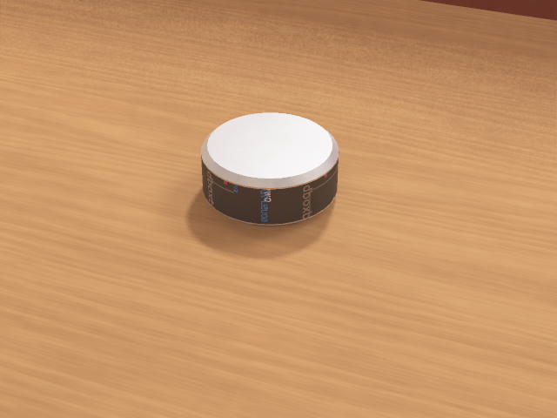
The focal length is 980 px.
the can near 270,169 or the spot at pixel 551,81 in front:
the can near 270,169
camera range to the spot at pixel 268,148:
23.6 inches
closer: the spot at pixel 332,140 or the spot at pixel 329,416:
the spot at pixel 329,416
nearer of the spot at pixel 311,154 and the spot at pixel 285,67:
the spot at pixel 311,154
